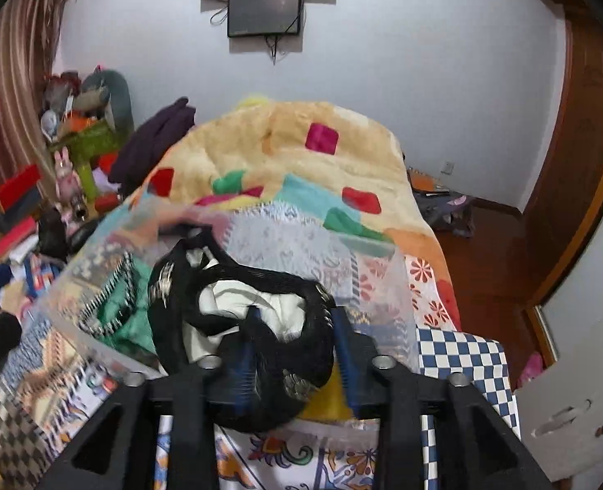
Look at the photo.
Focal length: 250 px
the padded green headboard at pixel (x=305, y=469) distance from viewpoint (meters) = no padded green headboard in view
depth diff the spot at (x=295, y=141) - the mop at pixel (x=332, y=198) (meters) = not in view
